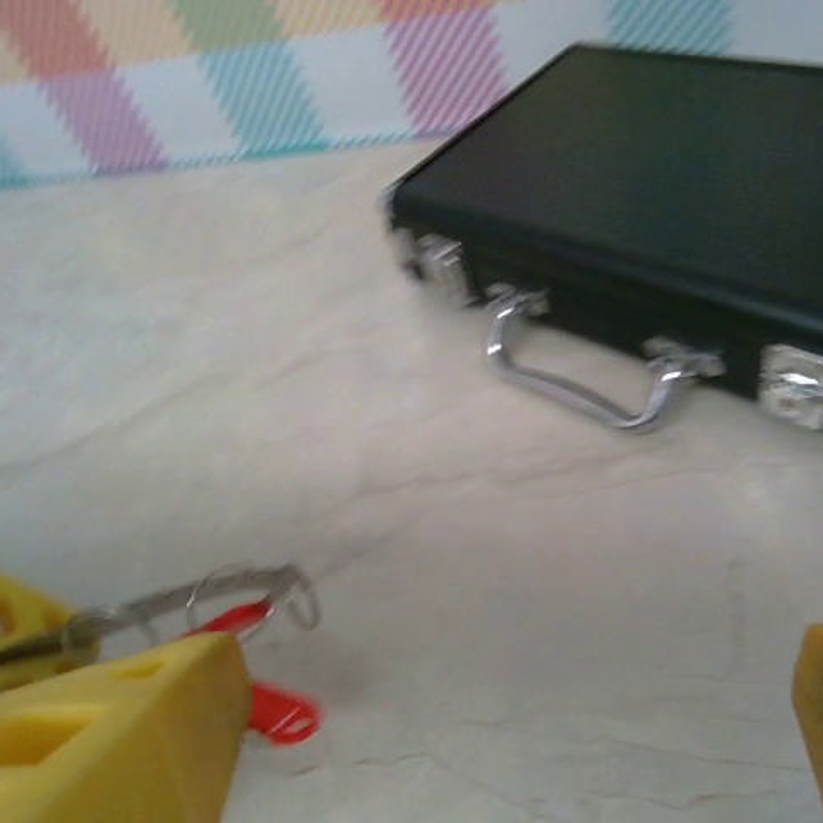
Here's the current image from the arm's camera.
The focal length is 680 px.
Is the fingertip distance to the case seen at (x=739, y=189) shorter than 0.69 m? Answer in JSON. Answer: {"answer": true}
